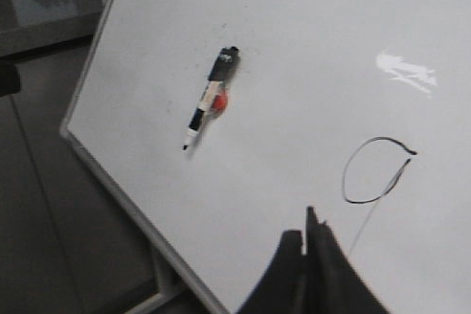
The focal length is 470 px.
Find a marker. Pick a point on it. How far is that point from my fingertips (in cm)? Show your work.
Where the fingertips would meet: pixel (312, 264), depth ≈ 11.7 cm
Marker: pixel (228, 56), depth ≈ 57.2 cm
Forward = object depth − fingertip depth = 57.2 − 11.7 = 45.5 cm
Right of the fingertips ≈ -9.0 cm
Down from the fingertips ≈ -12.8 cm
Straight-line distance = √(forward² + right² + down²) = √(45.5² + (-9.0)² + (-12.8)²) = 48.1 cm
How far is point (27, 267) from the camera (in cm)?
102.6
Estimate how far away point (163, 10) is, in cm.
68.4
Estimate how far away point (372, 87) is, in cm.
45.4
